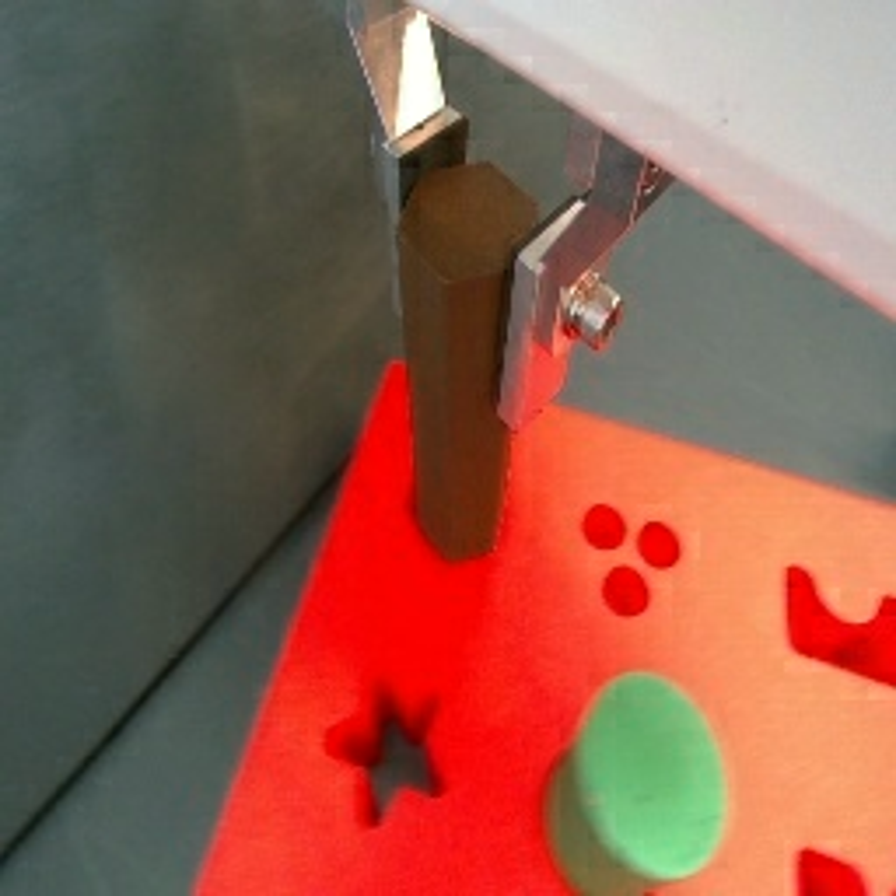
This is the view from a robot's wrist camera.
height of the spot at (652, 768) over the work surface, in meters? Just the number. 0.100
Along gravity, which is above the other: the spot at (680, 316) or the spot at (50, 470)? spot at (50, 470)
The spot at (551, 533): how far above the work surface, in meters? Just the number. 0.050
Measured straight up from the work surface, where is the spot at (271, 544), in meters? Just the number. 0.000
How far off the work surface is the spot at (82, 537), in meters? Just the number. 0.046
